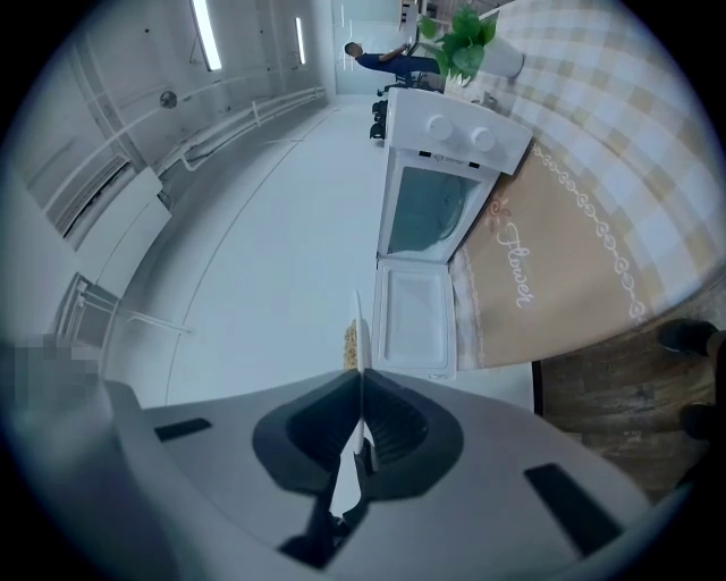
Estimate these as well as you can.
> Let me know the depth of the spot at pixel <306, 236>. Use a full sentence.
The estimated depth of the spot at pixel <306, 236> from the camera is 1.028 metres.
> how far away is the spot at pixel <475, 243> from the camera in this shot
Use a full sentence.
From the viewpoint of this photo, the spot at pixel <475, 243> is 0.389 metres away.
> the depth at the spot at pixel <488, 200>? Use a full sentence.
The spot at pixel <488, 200> appears at a camera distance of 0.327 metres.
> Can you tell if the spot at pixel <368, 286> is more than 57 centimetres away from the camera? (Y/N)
Y
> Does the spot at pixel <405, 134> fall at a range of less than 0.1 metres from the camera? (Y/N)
N
